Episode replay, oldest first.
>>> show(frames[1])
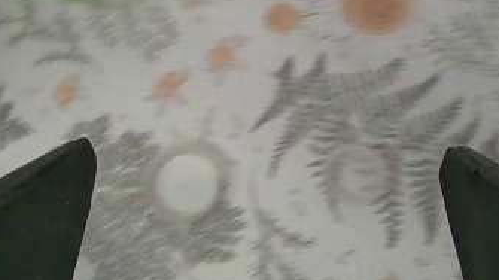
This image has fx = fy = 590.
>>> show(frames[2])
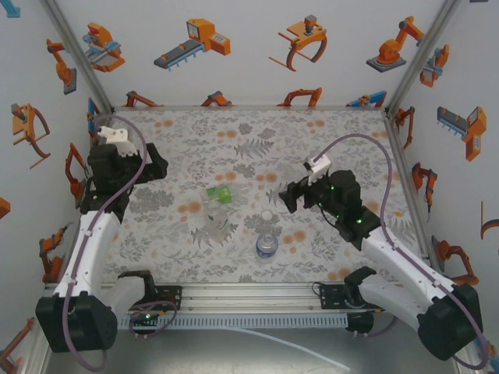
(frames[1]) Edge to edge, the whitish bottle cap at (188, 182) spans 4.7 centimeters.
